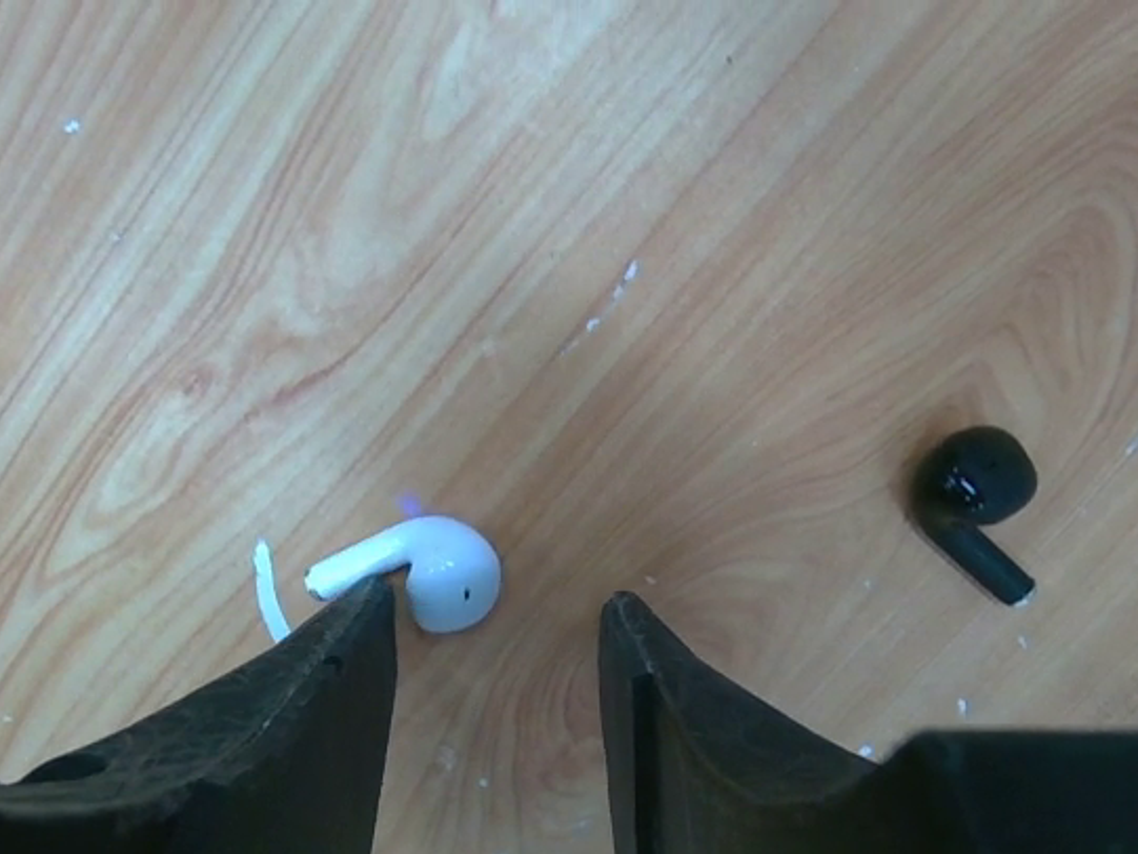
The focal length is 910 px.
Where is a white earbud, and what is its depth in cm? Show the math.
Position in the image: (430, 545)
Edges: (347, 547), (497, 592)
Size in pixels = √((497 − 347)² + (592 − 547)²) = 157 px
True size ≈ 2.6 cm
Depth = focal length × true size / size in pixels = 910 × 2.6 / 157 = 15.1 cm
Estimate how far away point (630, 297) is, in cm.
13.9
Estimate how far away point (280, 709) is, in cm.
9.4
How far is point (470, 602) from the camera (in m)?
0.151
